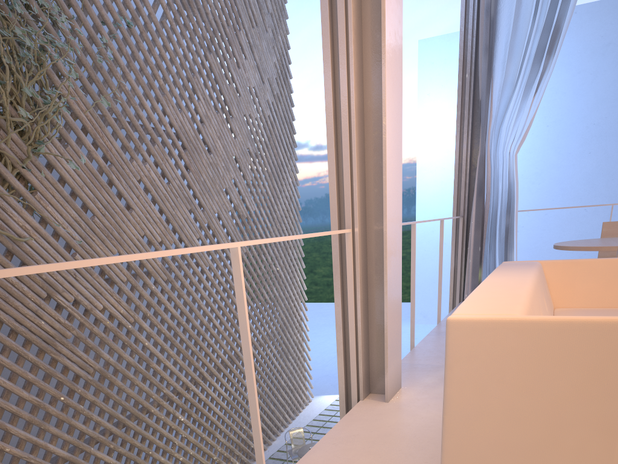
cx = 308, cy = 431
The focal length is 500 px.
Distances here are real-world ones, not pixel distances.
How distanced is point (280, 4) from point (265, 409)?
11.5ft

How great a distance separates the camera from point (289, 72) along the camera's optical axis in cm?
458

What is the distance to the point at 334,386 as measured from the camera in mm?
6251

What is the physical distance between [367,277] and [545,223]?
8030 millimetres

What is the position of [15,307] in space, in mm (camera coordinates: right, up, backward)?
(-1210, 511, -2047)

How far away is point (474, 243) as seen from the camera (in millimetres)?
2786

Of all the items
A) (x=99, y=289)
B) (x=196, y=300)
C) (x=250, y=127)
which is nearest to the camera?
(x=99, y=289)

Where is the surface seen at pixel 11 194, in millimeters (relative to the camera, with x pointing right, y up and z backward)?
(-1238, 989, -2068)

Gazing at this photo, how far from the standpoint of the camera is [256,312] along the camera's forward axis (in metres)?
4.22

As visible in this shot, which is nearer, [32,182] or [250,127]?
[32,182]

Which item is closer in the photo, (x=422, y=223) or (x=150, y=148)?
(x=150, y=148)

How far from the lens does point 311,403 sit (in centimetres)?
571

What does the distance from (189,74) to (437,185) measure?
21.0 feet

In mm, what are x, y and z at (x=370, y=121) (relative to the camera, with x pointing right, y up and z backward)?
(158, 799, -1278)

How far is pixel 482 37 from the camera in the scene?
237 centimetres

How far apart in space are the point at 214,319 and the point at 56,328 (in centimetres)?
143

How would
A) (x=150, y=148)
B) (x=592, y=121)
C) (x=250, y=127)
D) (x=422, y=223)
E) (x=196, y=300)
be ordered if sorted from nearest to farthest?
1. (x=150, y=148)
2. (x=196, y=300)
3. (x=250, y=127)
4. (x=592, y=121)
5. (x=422, y=223)

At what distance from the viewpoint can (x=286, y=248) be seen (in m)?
4.81

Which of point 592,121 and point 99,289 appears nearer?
point 99,289

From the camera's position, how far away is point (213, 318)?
3.55 meters

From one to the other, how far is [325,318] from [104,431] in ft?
27.8

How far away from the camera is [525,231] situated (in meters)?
8.14

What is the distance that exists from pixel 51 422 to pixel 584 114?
27.3 ft
